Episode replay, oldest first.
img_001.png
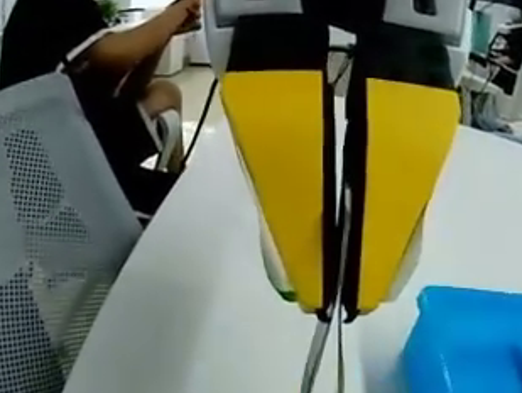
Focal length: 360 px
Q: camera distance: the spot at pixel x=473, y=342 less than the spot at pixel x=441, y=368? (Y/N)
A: N
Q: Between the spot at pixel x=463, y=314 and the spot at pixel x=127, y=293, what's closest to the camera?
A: The spot at pixel x=463, y=314, I think.
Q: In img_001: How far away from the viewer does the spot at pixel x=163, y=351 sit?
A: Depth: 8.0 in.
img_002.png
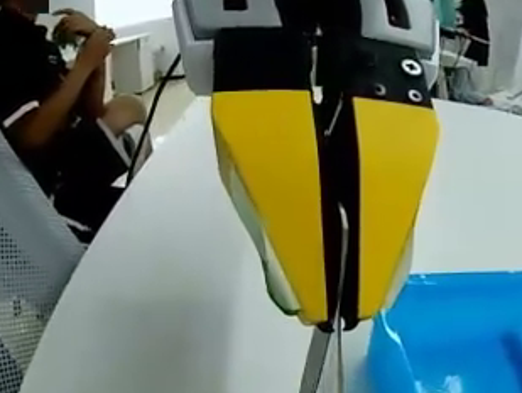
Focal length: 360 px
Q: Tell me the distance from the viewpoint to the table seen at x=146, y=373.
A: Its depth is about 6.9 in.
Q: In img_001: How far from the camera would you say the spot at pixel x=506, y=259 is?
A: Roughly 12.0 in.
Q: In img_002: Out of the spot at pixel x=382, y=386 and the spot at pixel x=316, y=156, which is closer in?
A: The spot at pixel x=316, y=156, I think.
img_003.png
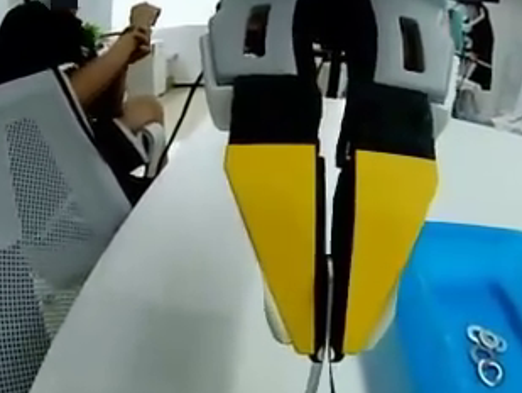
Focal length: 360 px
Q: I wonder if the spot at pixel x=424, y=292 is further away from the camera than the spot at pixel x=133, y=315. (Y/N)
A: N
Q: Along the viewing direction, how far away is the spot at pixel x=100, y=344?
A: That's 7.6 in.
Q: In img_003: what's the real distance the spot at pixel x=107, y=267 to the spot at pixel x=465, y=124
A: Roughly 32.3 in in a straight line.
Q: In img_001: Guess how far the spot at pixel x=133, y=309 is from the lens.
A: I'd say 9.1 in.
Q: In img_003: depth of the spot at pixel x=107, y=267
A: 10.3 in.
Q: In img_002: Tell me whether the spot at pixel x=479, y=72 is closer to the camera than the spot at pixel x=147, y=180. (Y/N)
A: N
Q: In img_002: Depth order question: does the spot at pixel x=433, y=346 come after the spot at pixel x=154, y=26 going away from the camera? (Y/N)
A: N
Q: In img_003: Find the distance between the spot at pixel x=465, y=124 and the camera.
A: The spot at pixel x=465, y=124 sits about 29.8 in away.
